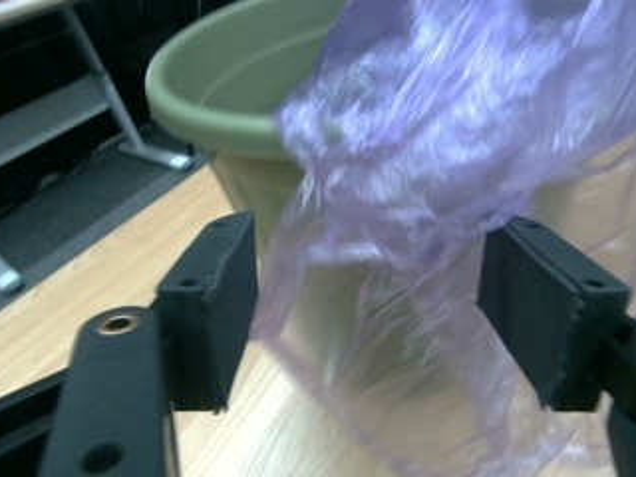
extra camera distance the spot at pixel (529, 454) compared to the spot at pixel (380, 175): 12 cm
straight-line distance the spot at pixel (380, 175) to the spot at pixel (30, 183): 226 cm
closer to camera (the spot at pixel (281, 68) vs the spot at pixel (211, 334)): the spot at pixel (211, 334)
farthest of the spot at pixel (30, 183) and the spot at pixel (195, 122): the spot at pixel (30, 183)
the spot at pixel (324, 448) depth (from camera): 25 cm
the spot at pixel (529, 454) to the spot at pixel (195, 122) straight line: 23 cm
